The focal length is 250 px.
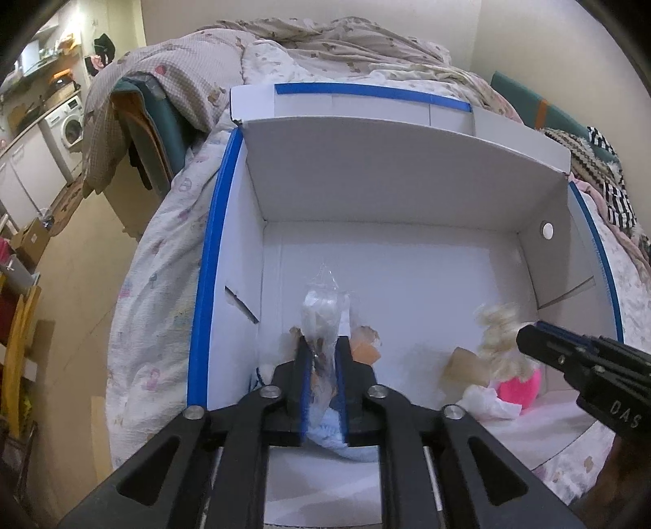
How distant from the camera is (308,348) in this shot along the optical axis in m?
0.11

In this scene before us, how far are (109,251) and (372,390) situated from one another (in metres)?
1.35

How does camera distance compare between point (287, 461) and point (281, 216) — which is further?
point (281, 216)

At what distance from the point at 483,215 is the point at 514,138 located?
157 millimetres

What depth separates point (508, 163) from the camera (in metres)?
0.17

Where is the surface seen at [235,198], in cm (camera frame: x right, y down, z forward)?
(-5.5, -5.0, 14.6)

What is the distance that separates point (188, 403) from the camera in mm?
83

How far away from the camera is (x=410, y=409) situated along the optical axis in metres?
0.07

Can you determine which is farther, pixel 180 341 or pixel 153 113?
pixel 153 113

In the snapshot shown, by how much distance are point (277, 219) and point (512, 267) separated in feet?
0.93

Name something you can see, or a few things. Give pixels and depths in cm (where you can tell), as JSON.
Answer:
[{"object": "tan sponge", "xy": [464, 364], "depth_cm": 18.3}, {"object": "washing machine", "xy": [71, 126]}, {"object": "white cardboard box", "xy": [407, 163], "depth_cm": 18.2}, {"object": "clear plastic bag", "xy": [322, 309]}, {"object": "pink ball", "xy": [523, 385]}]

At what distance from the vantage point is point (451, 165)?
180 millimetres

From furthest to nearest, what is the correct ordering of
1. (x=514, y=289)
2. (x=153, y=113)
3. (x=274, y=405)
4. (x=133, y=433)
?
(x=153, y=113) → (x=514, y=289) → (x=133, y=433) → (x=274, y=405)

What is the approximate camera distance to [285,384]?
0.09 metres

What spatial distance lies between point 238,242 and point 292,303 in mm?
88

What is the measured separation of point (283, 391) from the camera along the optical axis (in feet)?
0.27

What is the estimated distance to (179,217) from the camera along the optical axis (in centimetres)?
29.6

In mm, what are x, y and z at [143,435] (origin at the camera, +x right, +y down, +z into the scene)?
(-167, 148, 152)
